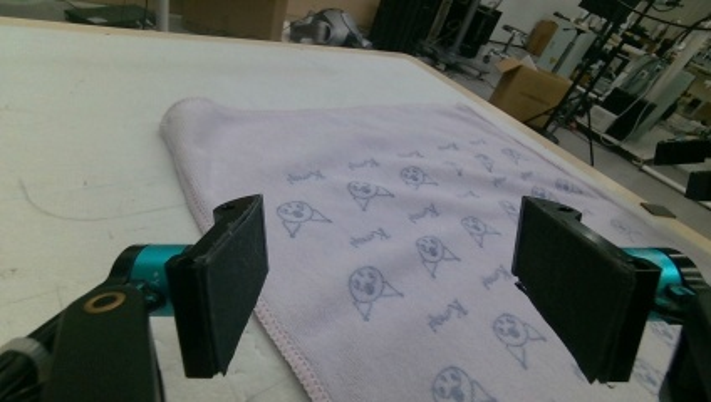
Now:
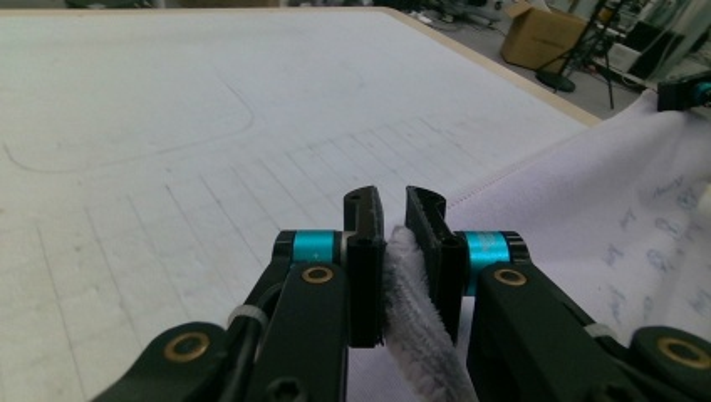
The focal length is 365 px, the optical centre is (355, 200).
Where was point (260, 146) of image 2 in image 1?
[311, 199]
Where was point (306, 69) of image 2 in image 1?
[345, 113]
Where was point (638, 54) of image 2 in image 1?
[614, 117]
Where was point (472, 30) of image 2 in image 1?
[464, 80]
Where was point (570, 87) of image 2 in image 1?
[556, 142]
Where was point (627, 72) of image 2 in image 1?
[605, 133]
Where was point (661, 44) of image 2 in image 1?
[636, 110]
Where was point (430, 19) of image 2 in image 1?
[424, 65]
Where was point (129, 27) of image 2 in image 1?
[160, 51]
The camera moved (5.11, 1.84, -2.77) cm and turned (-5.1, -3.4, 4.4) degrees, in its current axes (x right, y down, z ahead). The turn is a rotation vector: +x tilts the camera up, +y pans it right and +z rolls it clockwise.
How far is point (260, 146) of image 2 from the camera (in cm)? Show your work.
Match in image 1: (311, 199)
Lens distortion: small
Without the rotation = (311, 199) rotated by (5.1, 3.4, -4.4) degrees = (332, 169)
Disparity in x = 332 − 260 = 72 px
Pixels from centre = 332 − 355 = -23 px
Depth = (focal length × move right − pixels from centre × move ahead) / disparity = (365 × 5.11 − (-23) × (-2.77)) / 72 = (1865.15 − 63.71) / 72 = 1801.44 / 72 = 25.0 cm
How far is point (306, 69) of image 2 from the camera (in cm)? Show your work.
Match in image 1: (345, 113)
Lens distortion: small
Without the rotation = (345, 113) rotated by (5.1, 3.4, -4.4) degrees = (359, 78)
Disparity in x = 359 − 306 = 53 px
Pixels from centre = 359 − 355 = 4 px
Depth = (focal length × move right − pixels from centre × move ahead) / disparity = (365 × 5.11 − 4 × (-2.77)) / 53 = (1865.15 − (-11.08)) / 53 = 1876.23 / 53 = 35.4 cm
